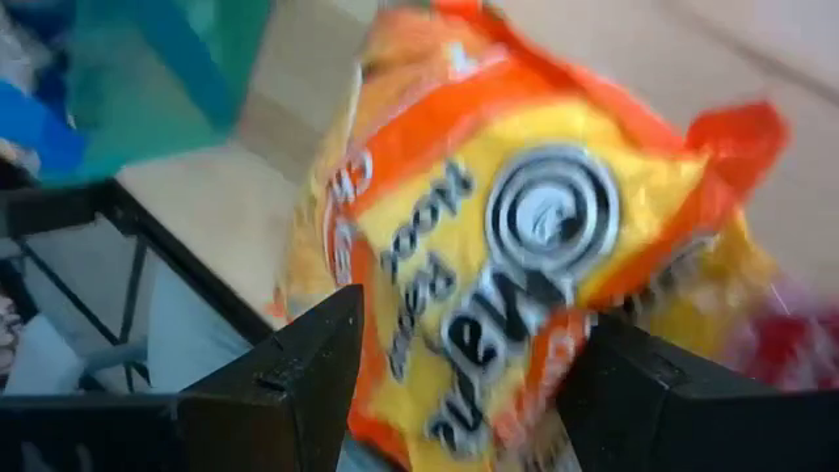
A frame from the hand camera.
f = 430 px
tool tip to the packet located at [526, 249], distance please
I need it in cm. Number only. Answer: 3.7
